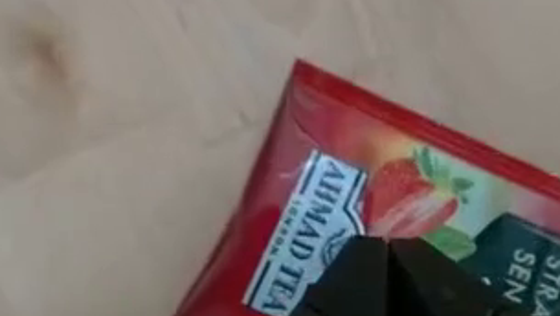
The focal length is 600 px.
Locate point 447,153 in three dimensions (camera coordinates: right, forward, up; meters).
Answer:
(0.036, 0.126, 0.001)

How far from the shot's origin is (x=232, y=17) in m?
0.134

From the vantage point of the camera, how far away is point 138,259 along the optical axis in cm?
12.4

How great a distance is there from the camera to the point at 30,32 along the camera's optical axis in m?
0.133

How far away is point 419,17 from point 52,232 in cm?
9.2

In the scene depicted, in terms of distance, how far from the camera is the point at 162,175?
4.99 inches

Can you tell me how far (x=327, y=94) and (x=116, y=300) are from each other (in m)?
0.061

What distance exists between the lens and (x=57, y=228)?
0.409ft

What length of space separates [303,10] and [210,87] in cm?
2.8

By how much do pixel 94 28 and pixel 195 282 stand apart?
0.059 metres

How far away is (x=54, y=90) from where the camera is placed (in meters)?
0.130

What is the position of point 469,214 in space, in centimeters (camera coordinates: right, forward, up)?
(4.0, 12.3, -1.2)

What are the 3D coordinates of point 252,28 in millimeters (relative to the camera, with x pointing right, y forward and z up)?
(-6, 133, 29)

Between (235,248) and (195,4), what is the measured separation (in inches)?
2.17

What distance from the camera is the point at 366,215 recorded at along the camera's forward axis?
12.2 cm

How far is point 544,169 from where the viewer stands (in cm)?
12.6

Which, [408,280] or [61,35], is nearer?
[408,280]

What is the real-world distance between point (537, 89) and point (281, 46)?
0.059 meters

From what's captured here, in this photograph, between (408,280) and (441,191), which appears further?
(441,191)

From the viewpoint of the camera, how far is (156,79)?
131 mm
